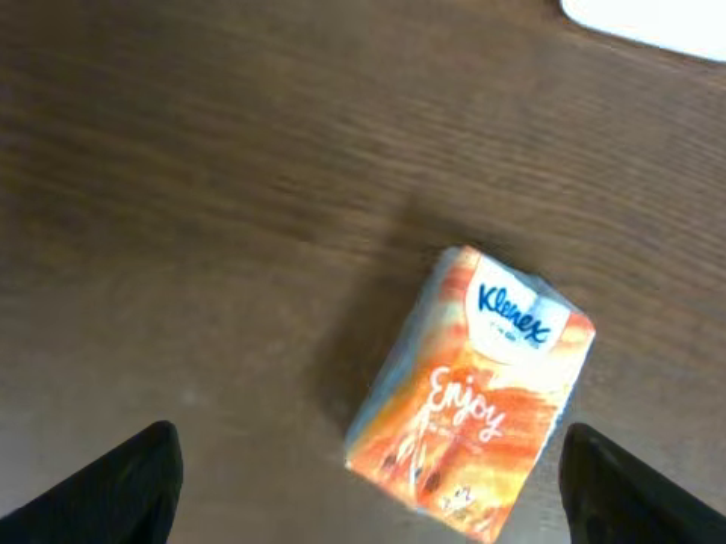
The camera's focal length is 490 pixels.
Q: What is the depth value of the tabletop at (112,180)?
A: It's about 163 mm away.
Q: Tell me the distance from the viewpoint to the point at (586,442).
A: 84 mm.
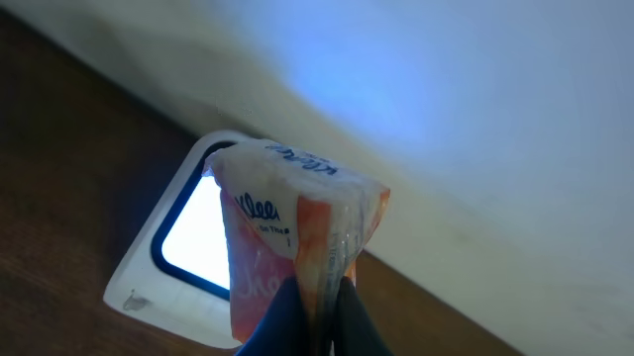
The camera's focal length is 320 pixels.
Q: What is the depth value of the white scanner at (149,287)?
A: It's about 171 mm away.
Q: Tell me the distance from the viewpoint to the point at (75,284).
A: 201 mm.
